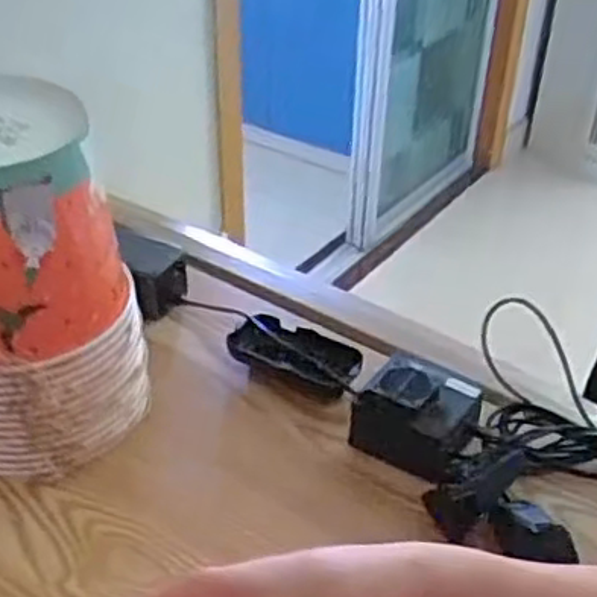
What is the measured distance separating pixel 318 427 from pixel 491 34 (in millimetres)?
1927

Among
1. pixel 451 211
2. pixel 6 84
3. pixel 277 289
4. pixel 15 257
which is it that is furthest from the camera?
pixel 451 211

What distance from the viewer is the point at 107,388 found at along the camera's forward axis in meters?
0.619

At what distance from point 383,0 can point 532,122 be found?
0.599m

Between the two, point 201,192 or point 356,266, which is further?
point 356,266

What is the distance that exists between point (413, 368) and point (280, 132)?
1948mm

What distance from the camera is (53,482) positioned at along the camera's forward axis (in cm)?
61.3

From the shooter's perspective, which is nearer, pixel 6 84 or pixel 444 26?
pixel 6 84

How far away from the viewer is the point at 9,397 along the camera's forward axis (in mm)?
581

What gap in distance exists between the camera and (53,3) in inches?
65.53

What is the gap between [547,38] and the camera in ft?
8.258

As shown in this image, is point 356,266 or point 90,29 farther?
point 356,266

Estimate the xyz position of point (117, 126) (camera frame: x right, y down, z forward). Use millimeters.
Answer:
(-317, -299, 1623)

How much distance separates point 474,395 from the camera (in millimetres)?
649

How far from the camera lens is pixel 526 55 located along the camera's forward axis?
2.506 m

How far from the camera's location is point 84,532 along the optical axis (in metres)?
0.585

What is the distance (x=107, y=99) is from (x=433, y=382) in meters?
1.180

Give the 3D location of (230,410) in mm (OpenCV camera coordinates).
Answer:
(-52, 87, 685)

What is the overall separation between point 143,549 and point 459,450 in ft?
0.756

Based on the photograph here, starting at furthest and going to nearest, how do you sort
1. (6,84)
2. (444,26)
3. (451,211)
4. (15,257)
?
(451,211)
(444,26)
(6,84)
(15,257)

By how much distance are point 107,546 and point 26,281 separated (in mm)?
177

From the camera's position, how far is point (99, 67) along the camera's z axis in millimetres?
1685

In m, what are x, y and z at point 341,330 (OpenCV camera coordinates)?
(0.037, 0.028, 0.773)
